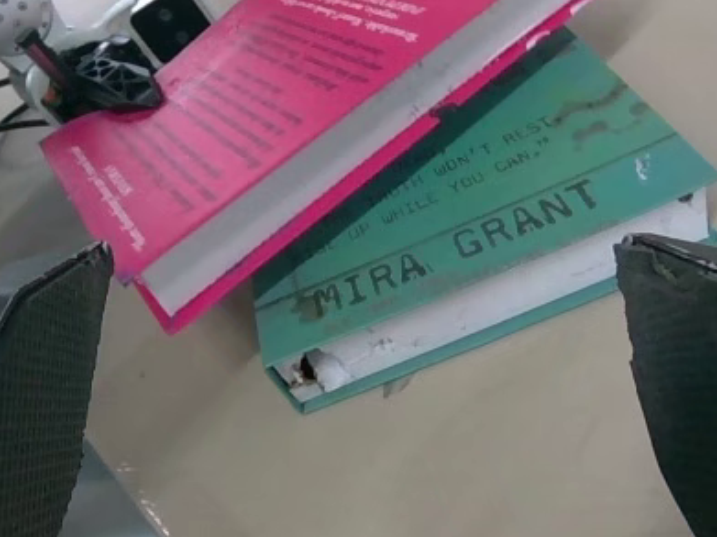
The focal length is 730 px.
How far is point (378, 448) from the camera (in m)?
0.233
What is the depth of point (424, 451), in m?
0.226
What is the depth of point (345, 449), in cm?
23.8
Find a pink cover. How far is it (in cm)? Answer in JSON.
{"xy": [299, 54], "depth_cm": 30.7}
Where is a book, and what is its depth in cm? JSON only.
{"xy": [486, 231], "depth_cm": 25.3}
